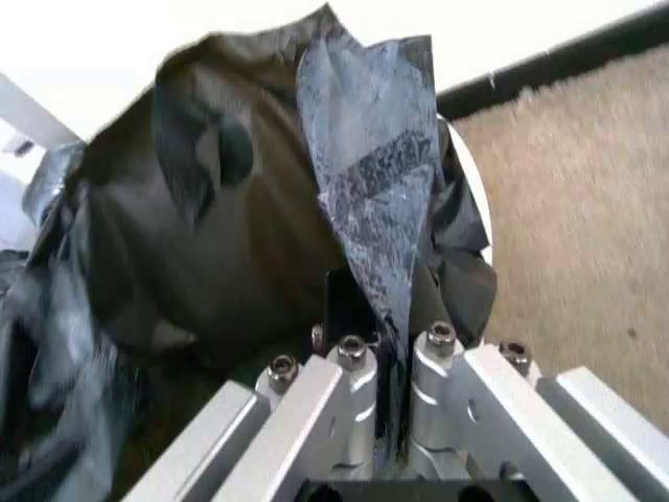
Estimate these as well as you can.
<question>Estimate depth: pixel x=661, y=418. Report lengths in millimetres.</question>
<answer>347 millimetres from the camera.</answer>
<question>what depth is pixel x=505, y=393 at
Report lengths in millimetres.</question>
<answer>I'd say 67 millimetres.</answer>
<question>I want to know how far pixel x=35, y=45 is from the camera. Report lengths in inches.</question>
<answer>I'd say 22 inches.</answer>
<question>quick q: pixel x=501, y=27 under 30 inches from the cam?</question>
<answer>Yes.</answer>
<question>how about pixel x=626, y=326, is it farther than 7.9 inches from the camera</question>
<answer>Yes.</answer>
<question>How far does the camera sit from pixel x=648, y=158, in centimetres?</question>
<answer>44 centimetres.</answer>
